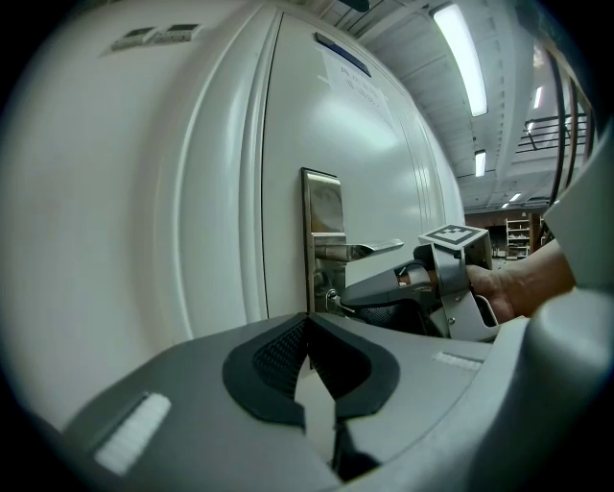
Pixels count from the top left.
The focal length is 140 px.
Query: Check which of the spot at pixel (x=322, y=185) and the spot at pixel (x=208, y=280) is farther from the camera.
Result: spot at pixel (x=322, y=185)
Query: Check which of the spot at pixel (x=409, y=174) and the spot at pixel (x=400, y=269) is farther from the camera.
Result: spot at pixel (x=409, y=174)
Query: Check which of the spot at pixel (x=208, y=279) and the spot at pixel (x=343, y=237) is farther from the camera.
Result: spot at pixel (x=343, y=237)
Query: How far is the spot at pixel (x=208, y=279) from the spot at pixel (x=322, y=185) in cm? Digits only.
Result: 19.3
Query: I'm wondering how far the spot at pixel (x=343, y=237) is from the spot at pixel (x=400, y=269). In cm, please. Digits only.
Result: 10.1
